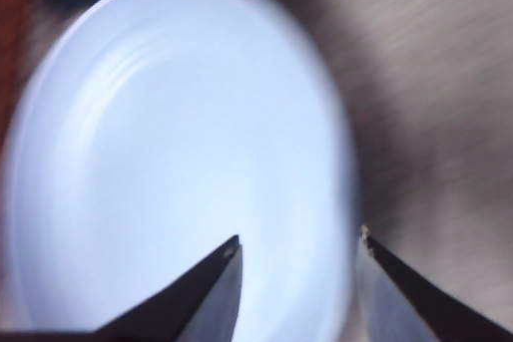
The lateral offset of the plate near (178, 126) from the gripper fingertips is 6 cm to the left.
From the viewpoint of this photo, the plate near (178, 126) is 21 cm away.
